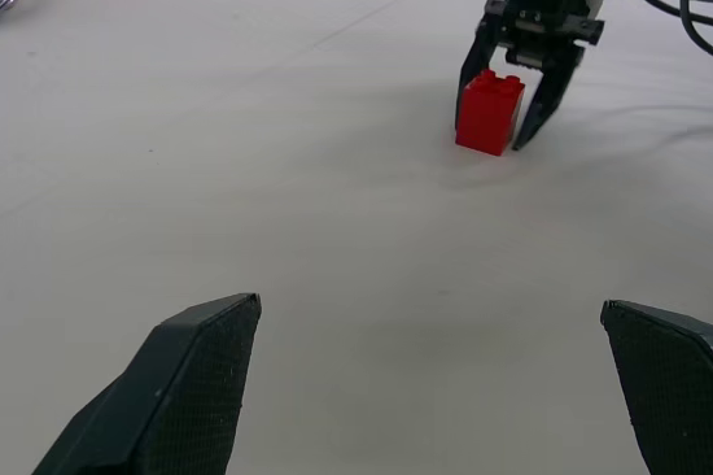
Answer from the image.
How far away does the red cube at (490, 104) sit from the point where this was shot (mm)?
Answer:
322 mm.
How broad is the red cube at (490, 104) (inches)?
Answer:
1.5 in.
